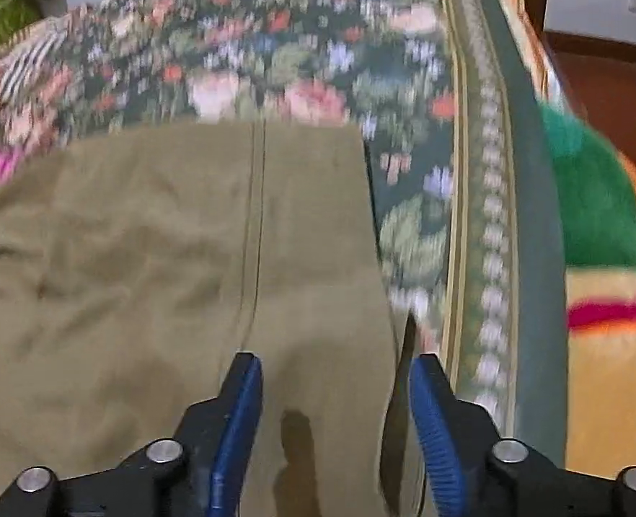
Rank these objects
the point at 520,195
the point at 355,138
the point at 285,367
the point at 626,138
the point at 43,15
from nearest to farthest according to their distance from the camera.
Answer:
the point at 285,367 < the point at 520,195 < the point at 355,138 < the point at 626,138 < the point at 43,15

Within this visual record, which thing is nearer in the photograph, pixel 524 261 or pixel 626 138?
pixel 524 261

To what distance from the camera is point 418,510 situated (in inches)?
5.66

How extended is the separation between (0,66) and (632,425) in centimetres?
125.0

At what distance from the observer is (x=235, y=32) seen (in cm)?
41.9

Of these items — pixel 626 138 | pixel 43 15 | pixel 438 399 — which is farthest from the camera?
pixel 43 15

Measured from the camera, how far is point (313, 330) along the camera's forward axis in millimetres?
183

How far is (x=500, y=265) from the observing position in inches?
8.62

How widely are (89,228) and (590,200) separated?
31.1cm

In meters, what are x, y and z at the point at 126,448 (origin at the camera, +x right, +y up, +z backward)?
(-0.081, -0.079, -0.163)

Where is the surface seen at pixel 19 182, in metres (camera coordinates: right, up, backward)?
(-0.235, 0.060, -0.289)

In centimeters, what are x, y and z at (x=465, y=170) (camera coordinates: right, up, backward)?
(8.8, 5.3, -25.2)

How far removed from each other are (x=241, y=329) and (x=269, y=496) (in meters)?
0.073

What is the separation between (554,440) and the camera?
165mm

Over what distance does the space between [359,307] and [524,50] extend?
29.8 centimetres

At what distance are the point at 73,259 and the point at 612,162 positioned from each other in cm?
35.7

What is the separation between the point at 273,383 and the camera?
0.169 meters

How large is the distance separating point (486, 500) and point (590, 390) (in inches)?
6.15

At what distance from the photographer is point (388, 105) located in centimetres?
28.3

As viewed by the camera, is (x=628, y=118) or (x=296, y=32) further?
(x=628, y=118)

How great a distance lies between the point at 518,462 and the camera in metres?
0.070

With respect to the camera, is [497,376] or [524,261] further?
[524,261]

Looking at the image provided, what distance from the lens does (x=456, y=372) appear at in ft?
0.640
